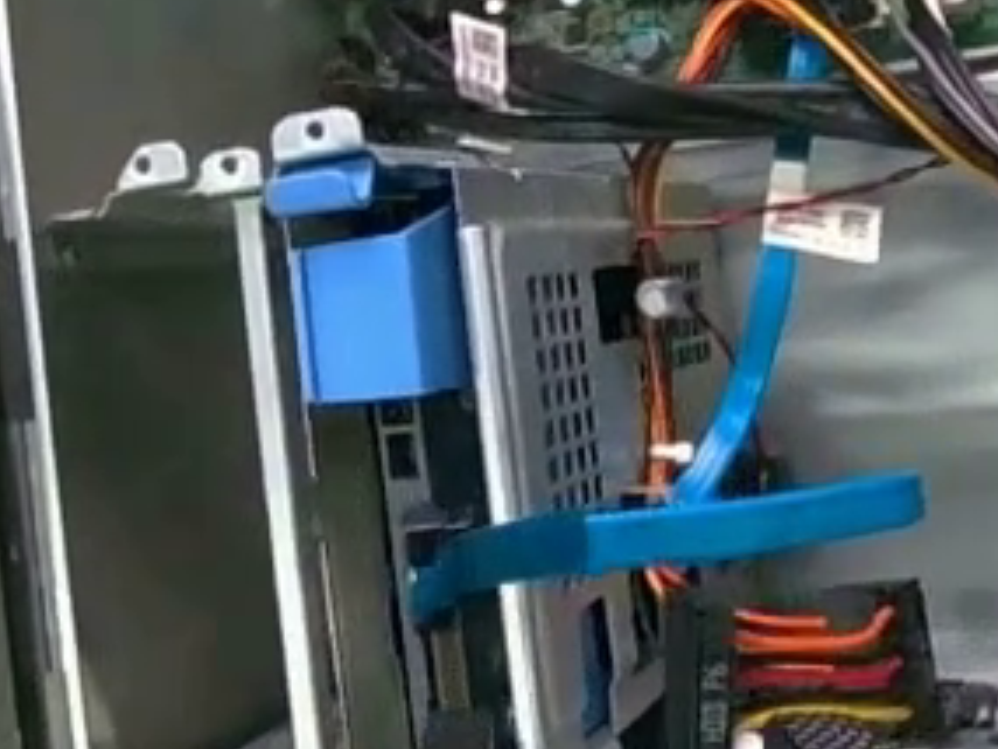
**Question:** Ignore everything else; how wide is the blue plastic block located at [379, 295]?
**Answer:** 27 millimeters

